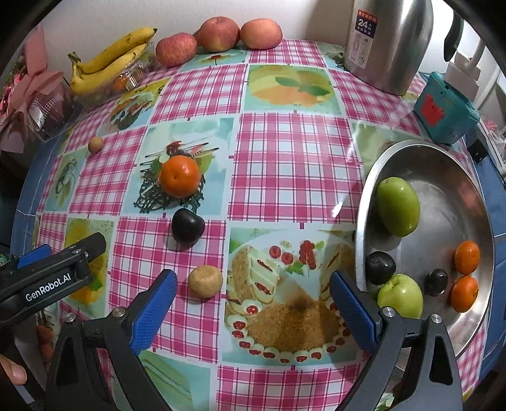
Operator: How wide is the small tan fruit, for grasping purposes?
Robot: 26 mm.
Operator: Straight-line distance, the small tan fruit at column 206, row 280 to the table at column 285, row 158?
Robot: 126 mm.
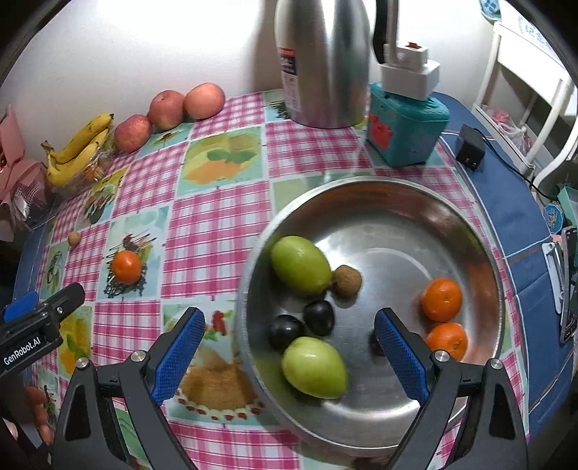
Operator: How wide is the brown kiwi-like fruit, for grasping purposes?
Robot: 24 mm.
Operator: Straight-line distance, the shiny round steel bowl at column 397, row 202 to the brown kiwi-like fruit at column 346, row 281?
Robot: 98 mm.
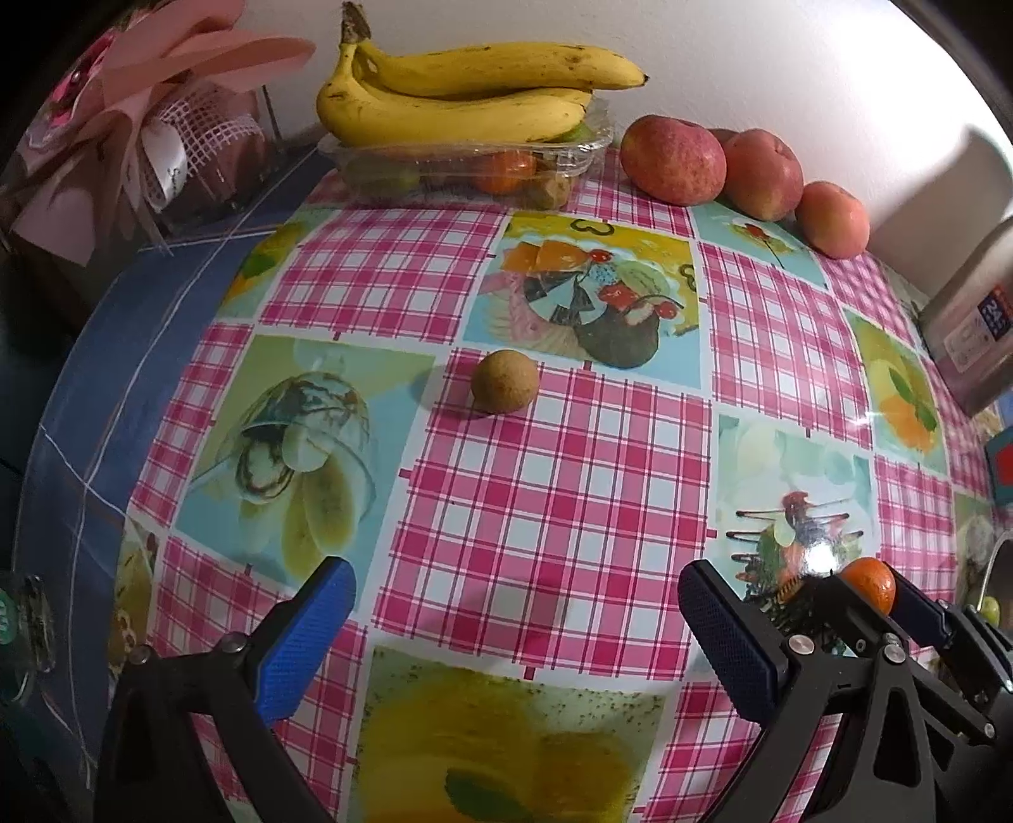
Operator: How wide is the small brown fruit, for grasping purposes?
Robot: 27 mm.
